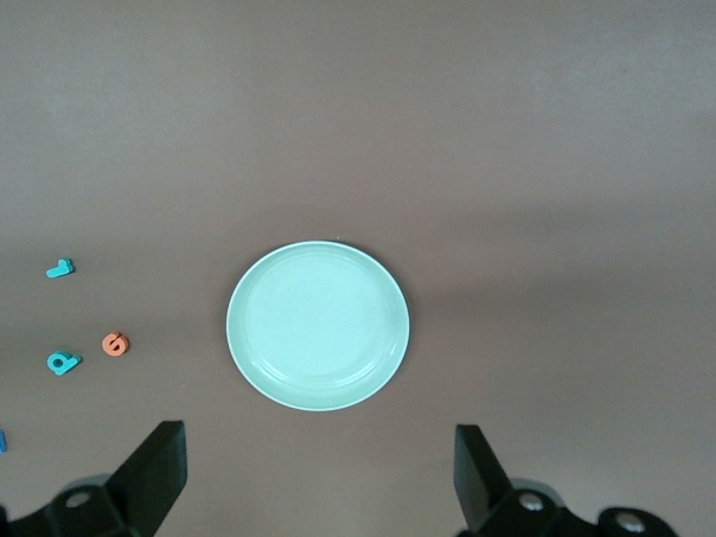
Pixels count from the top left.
The real-world distance between the spot at (317,25) and the spot at (331,97) is approximately 2.7 inches.
Of the spot at (588,324) and the spot at (603,43), the more distant from the viewpoint is the spot at (588,324).
The spot at (317,25) lies at roughly 17.4 inches from the camera.
The spot at (370,69) has a depth from the camera of 17.8 inches.
The distance from the spot at (603,43) to the spot at (397,279) is 12.3 inches.
As far as I can tell, the spot at (397,279) is 19.8 inches from the camera.
The estimated depth of the spot at (331,97) from the camera is 18.0 inches.
